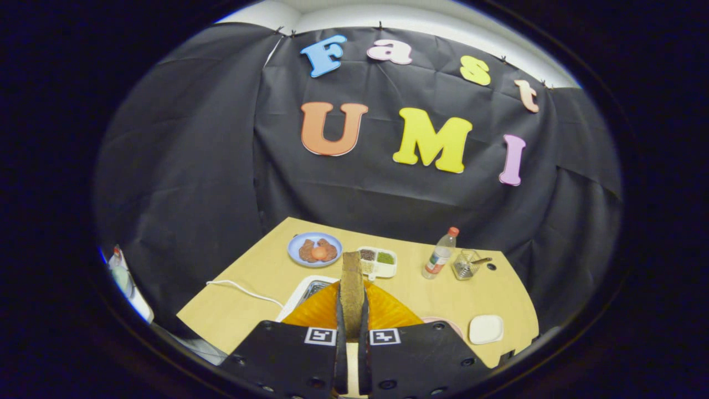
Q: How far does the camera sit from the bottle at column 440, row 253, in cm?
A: 50.7 cm
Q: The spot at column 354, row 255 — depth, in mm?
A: 143 mm
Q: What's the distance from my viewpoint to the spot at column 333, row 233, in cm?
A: 76.4 cm
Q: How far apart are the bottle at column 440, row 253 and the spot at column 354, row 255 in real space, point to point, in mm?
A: 467 mm
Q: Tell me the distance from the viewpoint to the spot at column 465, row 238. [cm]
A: 87.1 cm
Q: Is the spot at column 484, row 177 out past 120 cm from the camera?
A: no
